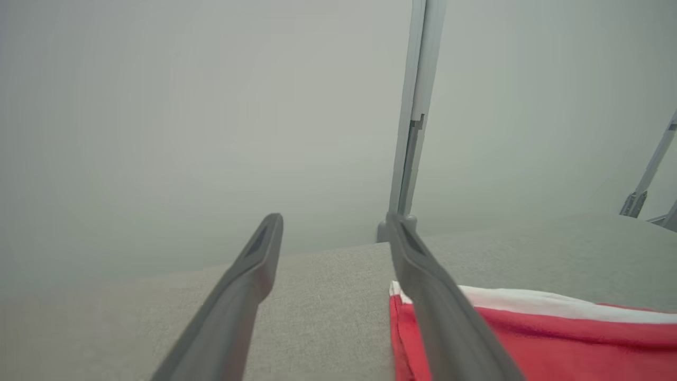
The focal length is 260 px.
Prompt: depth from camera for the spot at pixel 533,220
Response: About 848 millimeters.

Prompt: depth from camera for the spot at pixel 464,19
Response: About 522 millimeters.

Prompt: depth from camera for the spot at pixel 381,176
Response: About 623 millimeters.

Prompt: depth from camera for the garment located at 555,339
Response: About 198 millimeters.

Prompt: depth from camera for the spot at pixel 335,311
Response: About 250 millimeters.

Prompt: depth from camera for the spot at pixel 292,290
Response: About 281 millimeters.

